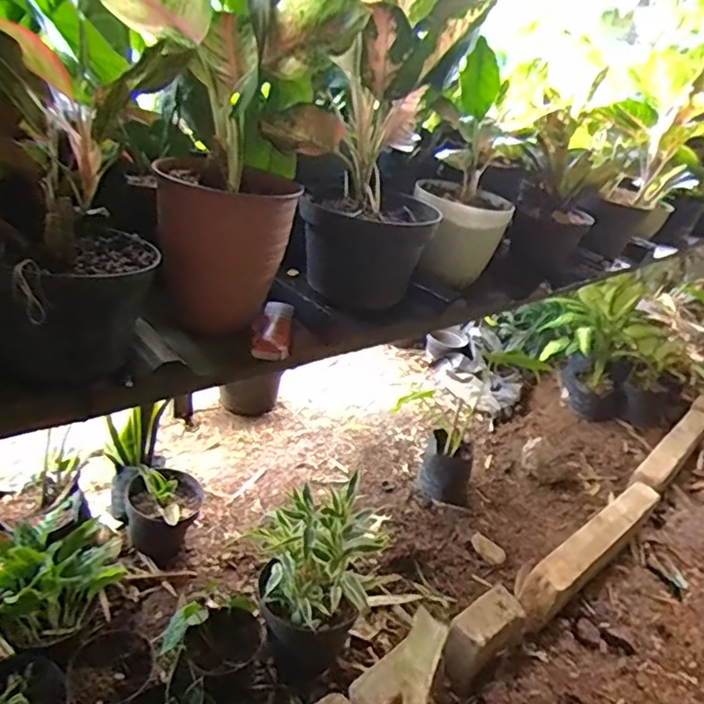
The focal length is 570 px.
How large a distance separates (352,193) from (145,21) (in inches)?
14.61

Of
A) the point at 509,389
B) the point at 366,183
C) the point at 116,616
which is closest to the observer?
the point at 366,183

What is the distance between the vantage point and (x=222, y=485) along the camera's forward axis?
1.562m

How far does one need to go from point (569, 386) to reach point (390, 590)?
124.4cm

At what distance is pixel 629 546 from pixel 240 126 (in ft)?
4.783

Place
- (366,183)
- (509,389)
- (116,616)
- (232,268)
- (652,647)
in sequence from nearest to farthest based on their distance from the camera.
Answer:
(232,268) → (366,183) → (116,616) → (652,647) → (509,389)

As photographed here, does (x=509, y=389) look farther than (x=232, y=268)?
Yes

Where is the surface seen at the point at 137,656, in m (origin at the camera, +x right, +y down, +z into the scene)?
(-0.377, 0.534, 1.009)

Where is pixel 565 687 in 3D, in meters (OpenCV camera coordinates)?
(0.430, 0.677, 1.158)

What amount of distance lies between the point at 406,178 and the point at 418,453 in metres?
0.920

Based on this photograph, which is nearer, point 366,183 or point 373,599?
point 366,183

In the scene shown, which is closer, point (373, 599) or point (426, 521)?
point (373, 599)

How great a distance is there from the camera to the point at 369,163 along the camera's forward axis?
83.8 centimetres

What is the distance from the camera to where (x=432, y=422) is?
196.0 cm

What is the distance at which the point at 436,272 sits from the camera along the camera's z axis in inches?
40.85

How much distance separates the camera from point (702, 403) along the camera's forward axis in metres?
2.073

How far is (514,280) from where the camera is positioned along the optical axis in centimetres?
125.1

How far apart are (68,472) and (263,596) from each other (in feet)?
1.715

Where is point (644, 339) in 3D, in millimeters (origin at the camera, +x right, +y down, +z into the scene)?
(1066, -45, 2096)

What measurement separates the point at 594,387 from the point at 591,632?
3.595ft

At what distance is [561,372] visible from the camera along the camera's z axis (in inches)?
92.97

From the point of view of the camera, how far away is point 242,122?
2.158 feet

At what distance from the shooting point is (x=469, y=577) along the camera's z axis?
140.7 centimetres
